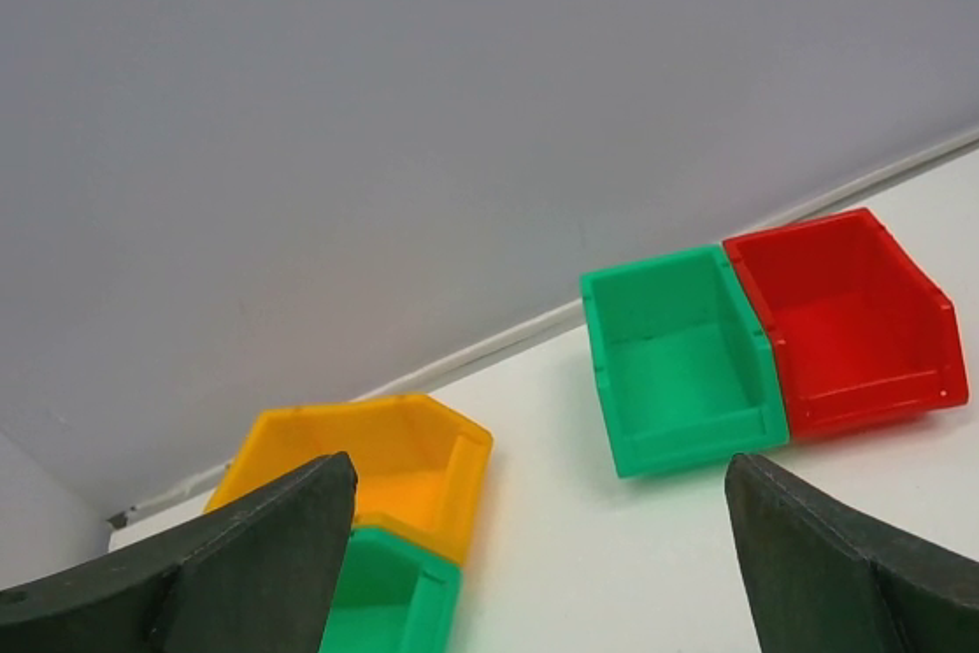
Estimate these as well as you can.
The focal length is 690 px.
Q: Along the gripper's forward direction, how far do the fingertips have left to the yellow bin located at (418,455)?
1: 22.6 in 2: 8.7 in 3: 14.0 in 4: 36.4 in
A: 2
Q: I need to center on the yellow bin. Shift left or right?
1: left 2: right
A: 1
